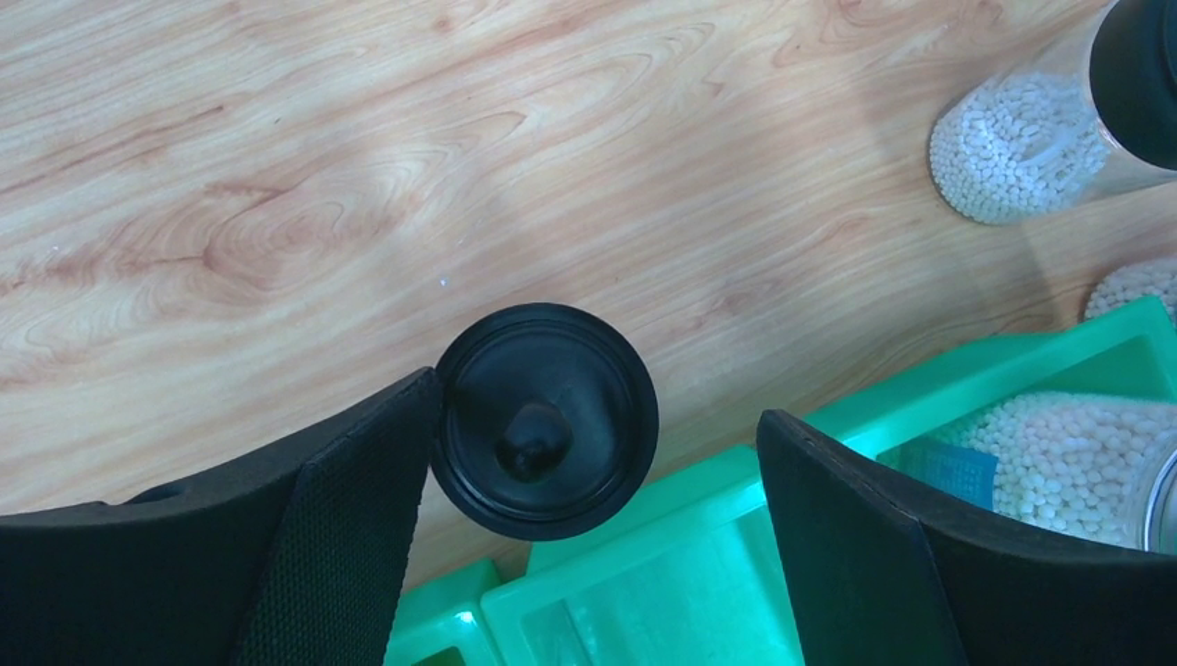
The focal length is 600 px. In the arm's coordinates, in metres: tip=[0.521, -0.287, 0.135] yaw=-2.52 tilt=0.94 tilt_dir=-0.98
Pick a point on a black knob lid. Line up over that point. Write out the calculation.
Black knob lid: at (542, 343)
Spot straight below the gripper: (595, 412)
Offset right in the image ~ -0.014 m
Offset up in the image ~ 0.018 m
Image right, in the arm's axes = (cos(yaw), sin(yaw)) = (cos(-2.52), sin(-2.52)) = (-0.813, -0.582)
Image up, in the arm's axes = (-sin(yaw), cos(yaw)) = (0.582, -0.813)
Move = offset right * image right + offset up * image up = -0.014 * (-0.813, -0.582) + 0.018 * (0.582, -0.813) = (0.022, -0.006) m
Target = tip + move = (0.521, -0.287) + (0.022, -0.006) = (0.543, -0.293) m
Length of the move = sqrt(0.022**2 + (-0.006)**2) = 0.023 m
Lined up to begin with (within 0.02 m)? 0.023 >= 0.02, so no
